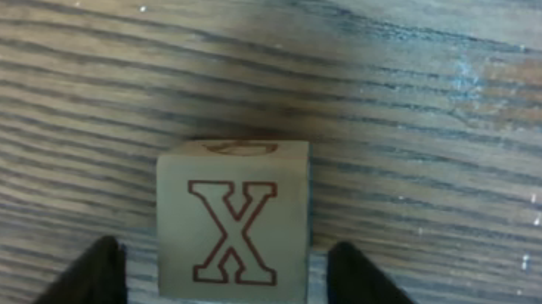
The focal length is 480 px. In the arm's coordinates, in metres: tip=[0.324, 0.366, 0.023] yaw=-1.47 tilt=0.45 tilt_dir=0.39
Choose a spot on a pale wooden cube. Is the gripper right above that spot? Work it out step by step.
Pale wooden cube: at (234, 185)
Where the gripper would land: (237, 265)
Offset right in the image ≈ 0.000 m
Offset up in the image ≈ 0.017 m
Image right, in the arm's axes = (cos(yaw), sin(yaw)) = (cos(-1.47), sin(-1.47)) = (0.101, -0.995)
Image up, in the arm's axes = (-sin(yaw), cos(yaw)) = (0.995, 0.101)
Move = offset right * image right + offset up * image up = 0.000 * (0.101, -0.995) + 0.017 * (0.995, 0.101) = (0.017, 0.002) m
Goal = tip + move = (0.324, 0.366) + (0.017, 0.002) = (0.341, 0.368) m
Length of the move = sqrt(0.017^2 + 0.002^2) = 0.017 m
Lined up (within 0.02 m)? 0.017 < 0.02, so yes
